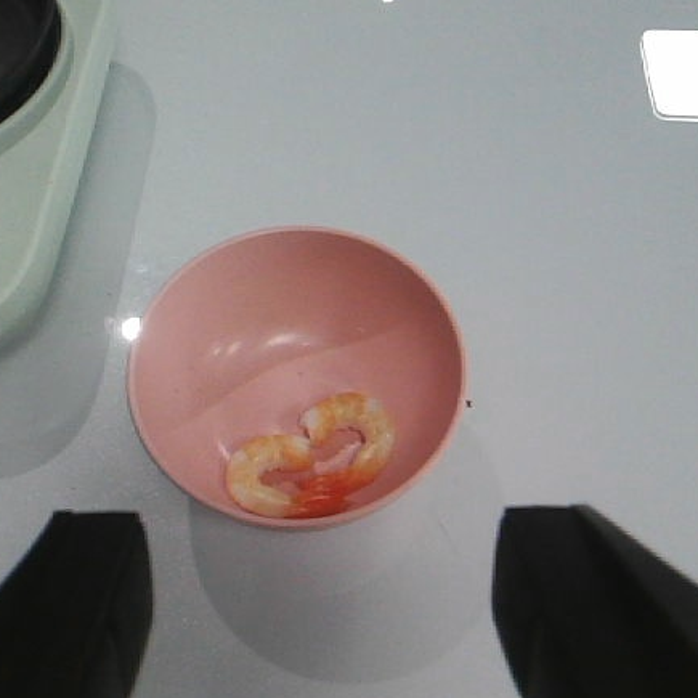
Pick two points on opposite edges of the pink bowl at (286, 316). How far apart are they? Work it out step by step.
Physical span ~ 13.2 cm
Edge pixels: (127, 378), (464, 378)
Span in pixels = 464 - 127 = 337 px
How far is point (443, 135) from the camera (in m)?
0.451
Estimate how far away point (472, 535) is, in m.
0.337
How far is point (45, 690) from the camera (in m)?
0.079
